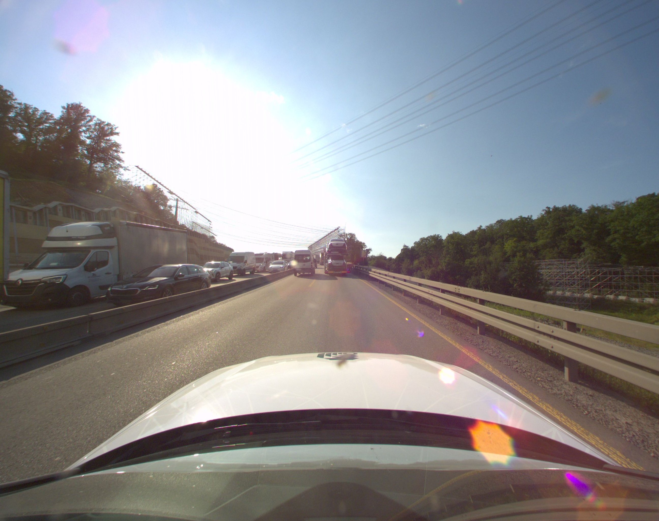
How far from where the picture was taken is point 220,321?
628 centimetres

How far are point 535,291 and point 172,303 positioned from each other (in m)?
81.1

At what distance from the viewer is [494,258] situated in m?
70.1

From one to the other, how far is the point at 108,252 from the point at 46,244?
1789 mm

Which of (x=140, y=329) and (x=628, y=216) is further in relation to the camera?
(x=628, y=216)

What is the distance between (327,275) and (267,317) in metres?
17.8

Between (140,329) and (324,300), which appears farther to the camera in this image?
(324,300)

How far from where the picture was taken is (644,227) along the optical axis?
67912 millimetres

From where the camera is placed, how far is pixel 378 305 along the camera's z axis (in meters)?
8.28

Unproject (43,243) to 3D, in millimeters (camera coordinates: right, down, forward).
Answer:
(-10857, -570, 9200)

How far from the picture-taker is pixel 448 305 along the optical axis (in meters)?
6.08

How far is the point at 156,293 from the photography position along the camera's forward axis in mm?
8576

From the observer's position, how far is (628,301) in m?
62.9

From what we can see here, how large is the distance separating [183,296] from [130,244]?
5458 mm

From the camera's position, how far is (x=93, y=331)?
16.3 ft

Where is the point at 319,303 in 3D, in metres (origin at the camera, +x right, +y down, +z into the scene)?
(-0.51, 1.57, 8.82)

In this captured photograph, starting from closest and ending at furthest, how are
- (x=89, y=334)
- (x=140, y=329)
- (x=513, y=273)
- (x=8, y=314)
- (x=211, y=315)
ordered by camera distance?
(x=89, y=334)
(x=140, y=329)
(x=211, y=315)
(x=8, y=314)
(x=513, y=273)

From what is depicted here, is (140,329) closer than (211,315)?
Yes

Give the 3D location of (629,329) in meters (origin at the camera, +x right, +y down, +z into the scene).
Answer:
(50.10, 11.79, 41.80)

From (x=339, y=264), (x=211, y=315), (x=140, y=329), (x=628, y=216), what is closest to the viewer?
(x=140, y=329)

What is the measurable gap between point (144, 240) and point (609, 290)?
4514 inches

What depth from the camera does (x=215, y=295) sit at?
1014cm

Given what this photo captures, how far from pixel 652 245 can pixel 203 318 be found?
11764 cm
